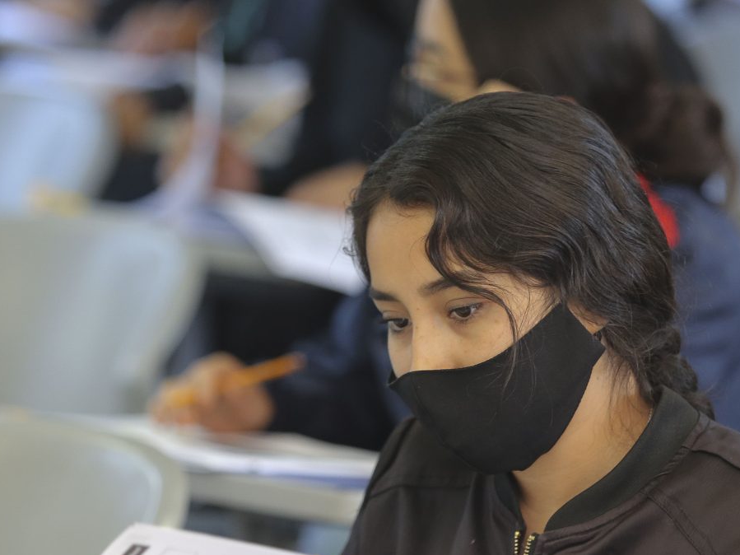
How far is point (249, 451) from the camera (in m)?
4.21
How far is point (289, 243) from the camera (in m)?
5.91
